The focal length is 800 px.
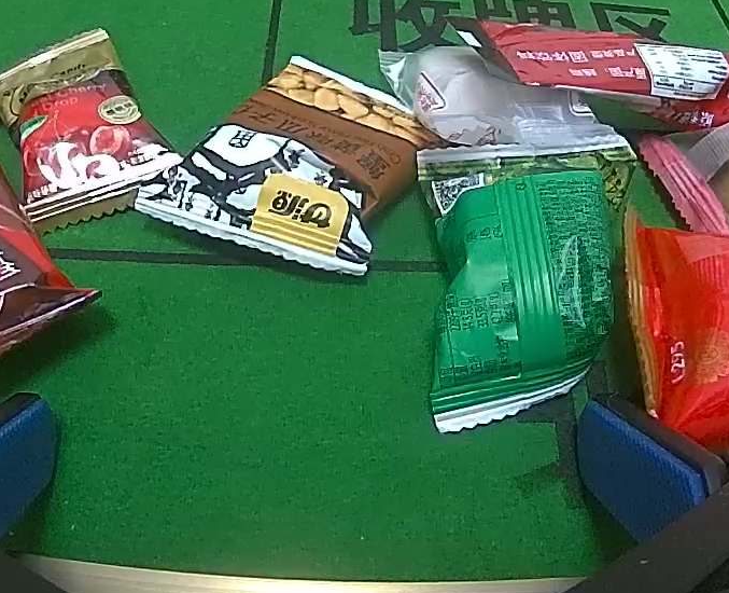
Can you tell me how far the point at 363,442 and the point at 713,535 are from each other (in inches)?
3.53

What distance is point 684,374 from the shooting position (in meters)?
0.147

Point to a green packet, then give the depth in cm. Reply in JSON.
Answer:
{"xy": [516, 286], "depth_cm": 15.7}

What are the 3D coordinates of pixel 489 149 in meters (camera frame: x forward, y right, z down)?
(0.178, 0.028, -0.033)

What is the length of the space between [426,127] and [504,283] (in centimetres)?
4.7

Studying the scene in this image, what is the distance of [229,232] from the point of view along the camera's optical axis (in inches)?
6.96

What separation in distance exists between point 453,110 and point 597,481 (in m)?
0.089

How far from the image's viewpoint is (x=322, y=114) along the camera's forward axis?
19.9cm

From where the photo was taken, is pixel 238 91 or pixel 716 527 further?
pixel 238 91

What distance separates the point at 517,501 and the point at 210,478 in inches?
2.38

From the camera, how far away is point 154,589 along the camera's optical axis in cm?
13.0

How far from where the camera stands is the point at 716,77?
0.193m

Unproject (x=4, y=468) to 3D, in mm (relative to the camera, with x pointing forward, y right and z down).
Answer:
(119, -57, 29)

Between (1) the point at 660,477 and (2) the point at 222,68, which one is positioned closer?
(1) the point at 660,477

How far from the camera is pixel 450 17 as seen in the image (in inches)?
9.55

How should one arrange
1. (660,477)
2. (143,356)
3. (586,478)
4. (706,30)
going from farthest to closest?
(706,30), (143,356), (586,478), (660,477)

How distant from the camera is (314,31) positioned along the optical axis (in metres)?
0.235

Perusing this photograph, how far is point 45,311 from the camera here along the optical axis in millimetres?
159
